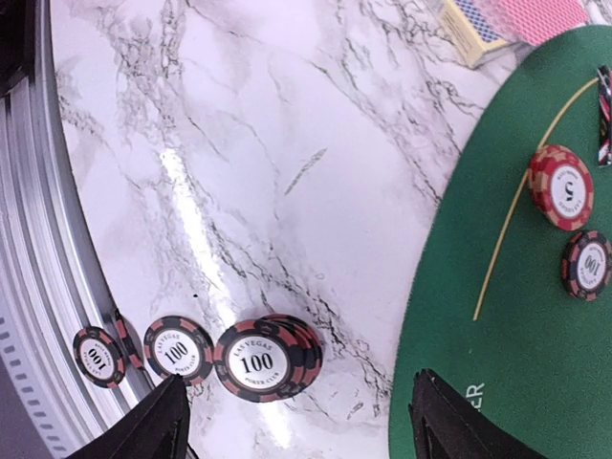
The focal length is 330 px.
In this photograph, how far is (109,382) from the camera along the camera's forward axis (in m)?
0.159

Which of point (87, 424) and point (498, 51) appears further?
point (87, 424)

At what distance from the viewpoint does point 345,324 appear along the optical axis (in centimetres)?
15.1

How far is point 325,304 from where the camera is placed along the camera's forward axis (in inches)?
5.97

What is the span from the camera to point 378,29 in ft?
0.483

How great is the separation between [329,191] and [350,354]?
79 mm

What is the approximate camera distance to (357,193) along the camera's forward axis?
0.150m

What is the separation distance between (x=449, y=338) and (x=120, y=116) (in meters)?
0.209

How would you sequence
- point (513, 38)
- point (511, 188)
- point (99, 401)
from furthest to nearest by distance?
point (99, 401) > point (511, 188) > point (513, 38)

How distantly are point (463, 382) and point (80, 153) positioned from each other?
24.6 centimetres

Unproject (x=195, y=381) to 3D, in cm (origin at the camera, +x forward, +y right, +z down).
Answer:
(15.3, -5.3, 8.0)

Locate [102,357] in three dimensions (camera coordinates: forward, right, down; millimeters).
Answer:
(159, -114, 76)

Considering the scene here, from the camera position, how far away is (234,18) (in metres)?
0.152

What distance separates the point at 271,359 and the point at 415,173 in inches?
4.19

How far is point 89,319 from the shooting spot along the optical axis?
0.162 meters

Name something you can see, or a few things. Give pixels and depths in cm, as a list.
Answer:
- green mat (507,316): 14.4 cm

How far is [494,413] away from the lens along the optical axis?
5.71 inches
